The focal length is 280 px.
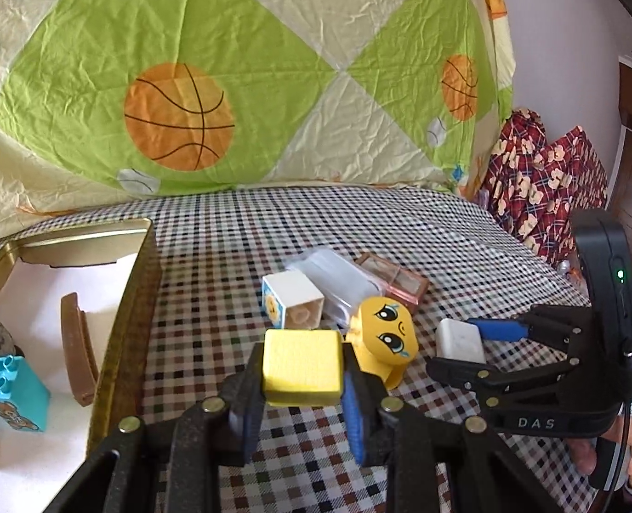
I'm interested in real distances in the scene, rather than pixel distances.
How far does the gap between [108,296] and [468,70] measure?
726 mm

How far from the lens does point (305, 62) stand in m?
0.34

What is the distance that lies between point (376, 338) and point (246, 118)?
0.34m

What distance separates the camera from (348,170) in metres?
0.48

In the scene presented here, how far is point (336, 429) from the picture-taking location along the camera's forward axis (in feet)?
0.46

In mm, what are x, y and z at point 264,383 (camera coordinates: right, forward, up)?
(-18, 92, -45)

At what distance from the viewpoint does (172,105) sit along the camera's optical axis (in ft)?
0.97

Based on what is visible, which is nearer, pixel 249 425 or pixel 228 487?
pixel 249 425

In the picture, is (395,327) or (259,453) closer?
(259,453)

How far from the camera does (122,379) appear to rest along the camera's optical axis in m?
0.11

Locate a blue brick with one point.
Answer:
(14,391)

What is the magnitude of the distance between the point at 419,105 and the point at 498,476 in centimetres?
56.9

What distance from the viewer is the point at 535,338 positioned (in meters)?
0.16

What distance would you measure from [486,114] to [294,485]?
82.9cm

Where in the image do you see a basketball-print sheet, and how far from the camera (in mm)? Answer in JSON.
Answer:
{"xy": [171, 81], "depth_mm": 277}

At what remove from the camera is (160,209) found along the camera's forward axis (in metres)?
0.35

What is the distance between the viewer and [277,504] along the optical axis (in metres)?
0.10

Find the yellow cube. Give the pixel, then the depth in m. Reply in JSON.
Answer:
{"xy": [302, 366], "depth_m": 0.097}

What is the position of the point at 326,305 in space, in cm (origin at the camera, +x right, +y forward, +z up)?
(0.8, 21.2, -3.7)

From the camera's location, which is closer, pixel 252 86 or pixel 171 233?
pixel 171 233
